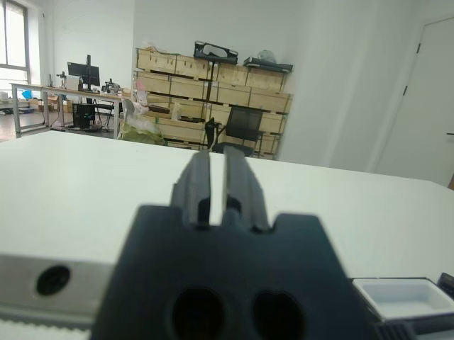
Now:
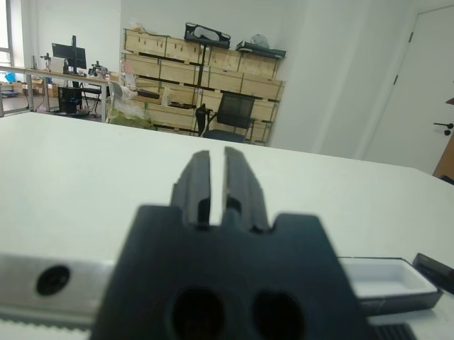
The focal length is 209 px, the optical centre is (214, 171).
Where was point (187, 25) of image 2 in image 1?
[196, 43]
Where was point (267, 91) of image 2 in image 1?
[275, 104]
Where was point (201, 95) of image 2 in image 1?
[210, 109]
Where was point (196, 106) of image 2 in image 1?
[205, 120]
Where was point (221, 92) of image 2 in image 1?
[230, 106]
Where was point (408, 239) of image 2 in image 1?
[431, 256]
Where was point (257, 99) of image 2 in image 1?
[265, 112]
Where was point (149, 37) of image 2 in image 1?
[160, 56]
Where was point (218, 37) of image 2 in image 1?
[226, 54]
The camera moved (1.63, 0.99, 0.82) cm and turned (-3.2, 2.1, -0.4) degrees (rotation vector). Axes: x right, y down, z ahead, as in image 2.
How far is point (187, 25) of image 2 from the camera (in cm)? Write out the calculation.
Match in image 1: (196, 43)
Lens distortion: small
With the camera's turn undone = (196, 43) rotated by (3.2, -2.1, 0.4) degrees = (188, 26)
Shift in x = 188 − 187 = 1 px, too small to triangulate
Depth by eye ≈ 241.1 cm
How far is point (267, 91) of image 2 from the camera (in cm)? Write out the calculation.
Match in image 1: (275, 104)
Lens distortion: small
With the camera's turn undone = (275, 104) rotated by (3.2, -2.1, 0.4) degrees = (268, 92)
Shift in x = 268 − 267 = 1 px, too small to triangulate
Depth by eye ≈ 264.2 cm
